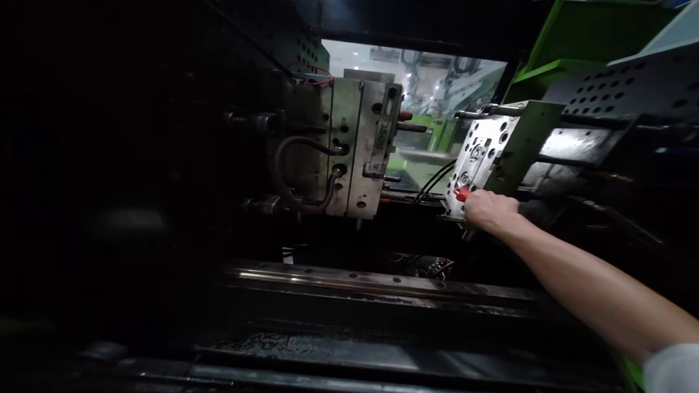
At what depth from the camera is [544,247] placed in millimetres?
249

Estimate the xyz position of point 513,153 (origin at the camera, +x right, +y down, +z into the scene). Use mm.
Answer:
(312, -107, 403)

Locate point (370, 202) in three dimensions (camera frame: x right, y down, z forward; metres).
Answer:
(0.051, 0.018, 0.501)

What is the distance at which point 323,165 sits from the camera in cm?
47.3

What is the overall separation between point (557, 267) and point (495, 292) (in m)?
0.179

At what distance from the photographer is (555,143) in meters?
0.509

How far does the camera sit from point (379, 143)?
420 mm

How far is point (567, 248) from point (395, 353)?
38.4cm

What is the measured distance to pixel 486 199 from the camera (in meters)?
0.357

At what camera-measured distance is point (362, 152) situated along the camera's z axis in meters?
0.449

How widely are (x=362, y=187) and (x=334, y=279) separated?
0.252 meters

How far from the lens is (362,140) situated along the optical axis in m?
0.437

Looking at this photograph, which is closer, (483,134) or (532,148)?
(532,148)

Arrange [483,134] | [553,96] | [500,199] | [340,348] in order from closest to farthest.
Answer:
1. [500,199]
2. [340,348]
3. [483,134]
4. [553,96]

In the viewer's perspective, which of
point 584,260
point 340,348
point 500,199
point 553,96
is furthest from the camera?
point 553,96

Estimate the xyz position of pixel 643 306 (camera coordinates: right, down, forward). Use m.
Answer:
(0.281, 0.138, 0.172)

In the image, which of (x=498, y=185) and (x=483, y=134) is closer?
(x=498, y=185)

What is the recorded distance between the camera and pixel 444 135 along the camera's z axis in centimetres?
269.8

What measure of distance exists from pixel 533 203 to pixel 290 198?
2.010 ft

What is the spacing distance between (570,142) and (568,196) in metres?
0.166

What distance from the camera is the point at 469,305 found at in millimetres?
356

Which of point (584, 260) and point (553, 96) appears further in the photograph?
point (553, 96)

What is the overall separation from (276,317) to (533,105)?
2.271 ft
